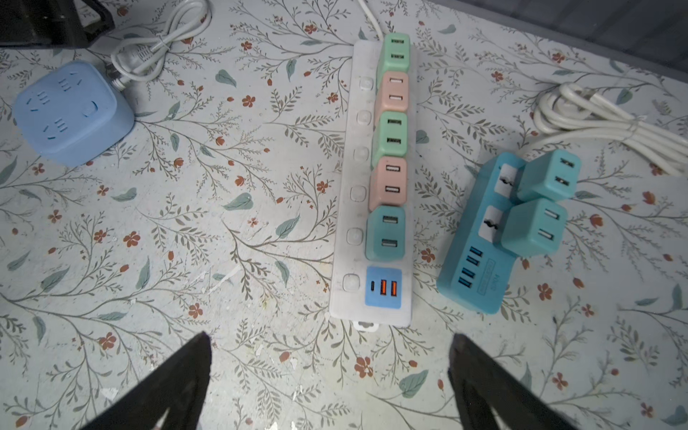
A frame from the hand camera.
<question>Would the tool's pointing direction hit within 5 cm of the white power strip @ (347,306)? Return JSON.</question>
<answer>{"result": false}</answer>
